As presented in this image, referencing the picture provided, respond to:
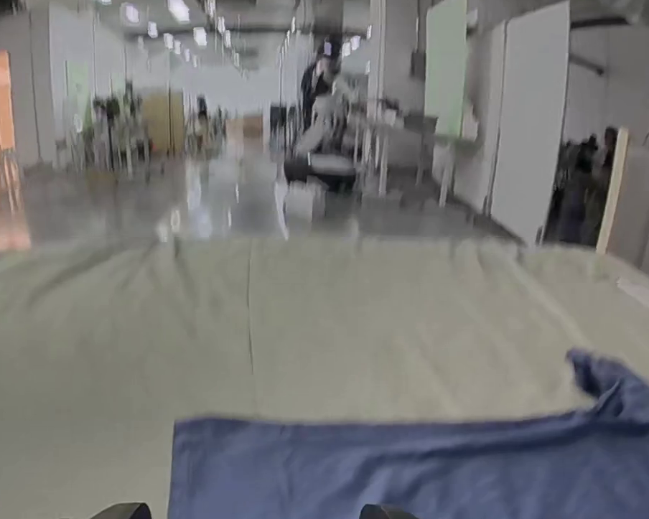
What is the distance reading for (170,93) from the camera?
6413 mm

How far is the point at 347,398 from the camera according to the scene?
406 millimetres

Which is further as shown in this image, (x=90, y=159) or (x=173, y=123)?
(x=173, y=123)

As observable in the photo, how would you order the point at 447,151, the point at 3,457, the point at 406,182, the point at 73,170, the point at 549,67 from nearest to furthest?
the point at 3,457 < the point at 549,67 < the point at 447,151 < the point at 406,182 < the point at 73,170

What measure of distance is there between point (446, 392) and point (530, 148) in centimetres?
297.2

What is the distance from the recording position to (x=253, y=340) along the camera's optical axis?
0.501 meters

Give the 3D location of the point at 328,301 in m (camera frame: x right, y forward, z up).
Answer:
(0.006, 0.625, -0.064)

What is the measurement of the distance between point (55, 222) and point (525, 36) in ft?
13.930

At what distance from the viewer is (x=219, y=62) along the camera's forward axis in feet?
21.305

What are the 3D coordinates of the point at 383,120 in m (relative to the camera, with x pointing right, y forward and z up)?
(0.626, 4.063, 1.415)

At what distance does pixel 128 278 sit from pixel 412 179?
15.909 ft

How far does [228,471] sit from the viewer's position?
293 mm

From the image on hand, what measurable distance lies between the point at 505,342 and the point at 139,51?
24.867 feet

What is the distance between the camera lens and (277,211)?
11.385ft

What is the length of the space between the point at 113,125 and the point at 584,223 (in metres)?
6.738

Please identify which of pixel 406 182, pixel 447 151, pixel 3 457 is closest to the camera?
pixel 3 457

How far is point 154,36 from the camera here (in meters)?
6.161

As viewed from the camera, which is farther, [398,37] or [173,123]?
[173,123]

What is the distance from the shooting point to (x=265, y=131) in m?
6.718

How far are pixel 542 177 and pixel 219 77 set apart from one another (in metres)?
5.643

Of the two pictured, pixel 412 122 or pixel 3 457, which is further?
pixel 412 122

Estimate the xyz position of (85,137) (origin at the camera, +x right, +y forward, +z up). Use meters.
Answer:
(-3.692, 5.648, 2.108)

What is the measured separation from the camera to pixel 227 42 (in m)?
6.462
